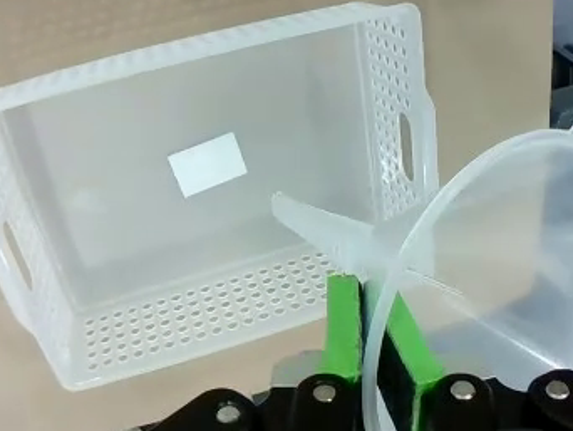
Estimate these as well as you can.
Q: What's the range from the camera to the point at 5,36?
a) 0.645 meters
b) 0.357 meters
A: b)
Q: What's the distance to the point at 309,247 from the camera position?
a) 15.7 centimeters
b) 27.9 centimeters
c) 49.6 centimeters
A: c)
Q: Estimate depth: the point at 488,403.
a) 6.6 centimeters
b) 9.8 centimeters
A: b)
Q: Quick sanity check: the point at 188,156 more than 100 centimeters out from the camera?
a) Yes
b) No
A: b)
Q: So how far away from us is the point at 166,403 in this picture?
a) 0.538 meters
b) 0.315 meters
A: a)
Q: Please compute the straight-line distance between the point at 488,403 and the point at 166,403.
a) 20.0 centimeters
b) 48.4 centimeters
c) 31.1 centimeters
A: b)
